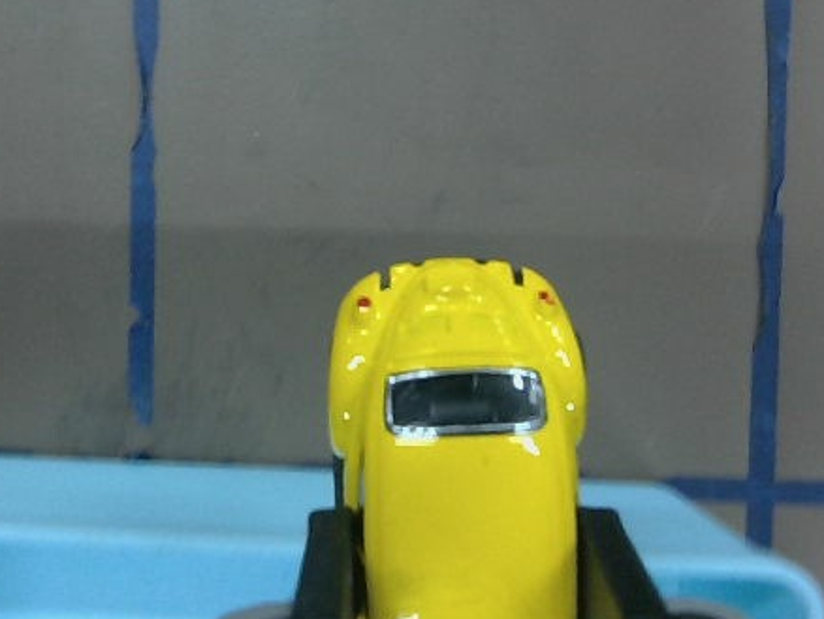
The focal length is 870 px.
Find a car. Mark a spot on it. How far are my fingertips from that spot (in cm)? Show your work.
Where the fingertips would meet: pixel (465, 567), depth ≈ 16.0 cm
Car: pixel (456, 373), depth ≈ 14.6 cm
Forward = object depth - fingertip depth = 14.6 - 16.0 = -1.4 cm
Right of the fingertips ≈ -0.2 cm
Down from the fingertips ≈ -3.8 cm
Straight-line distance = √(forward² + right² + down²) = √((-1.4)² + (-0.2)² + (-3.8)²) = 4.1 cm
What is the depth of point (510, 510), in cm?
14.1
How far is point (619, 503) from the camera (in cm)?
30.2
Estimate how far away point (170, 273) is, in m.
0.340
